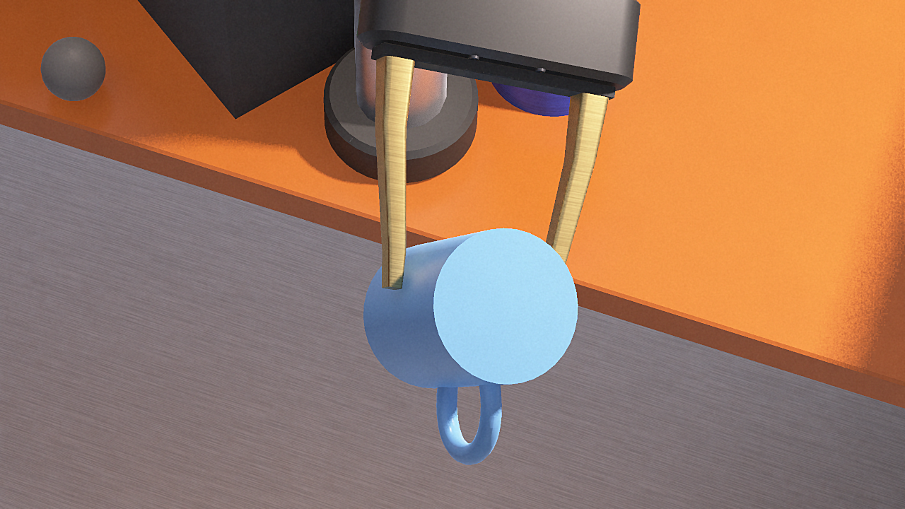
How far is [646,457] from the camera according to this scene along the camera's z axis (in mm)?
2350

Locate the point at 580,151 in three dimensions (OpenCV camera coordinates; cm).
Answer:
(6.1, -4.9, 114.5)

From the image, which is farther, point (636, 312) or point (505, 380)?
point (636, 312)

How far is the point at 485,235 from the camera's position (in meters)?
1.081

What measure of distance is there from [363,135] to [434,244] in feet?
1.468

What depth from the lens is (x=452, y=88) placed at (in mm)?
1580

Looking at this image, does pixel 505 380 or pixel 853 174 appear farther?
pixel 853 174

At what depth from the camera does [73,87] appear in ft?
5.192

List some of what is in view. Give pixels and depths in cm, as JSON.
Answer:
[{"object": "mug", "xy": [473, 324], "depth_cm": 107.6}]

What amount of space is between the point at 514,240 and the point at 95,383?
53.42 inches

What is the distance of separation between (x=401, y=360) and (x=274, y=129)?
1.636 feet

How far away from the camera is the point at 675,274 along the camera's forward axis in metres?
1.548

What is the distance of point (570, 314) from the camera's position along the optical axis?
3.587ft

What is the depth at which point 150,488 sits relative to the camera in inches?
91.35

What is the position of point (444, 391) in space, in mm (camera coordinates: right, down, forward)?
(-4, 65, 1147)

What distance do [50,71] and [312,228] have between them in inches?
35.99

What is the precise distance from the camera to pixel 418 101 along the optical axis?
5.053 feet

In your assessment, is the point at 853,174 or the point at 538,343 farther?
the point at 853,174
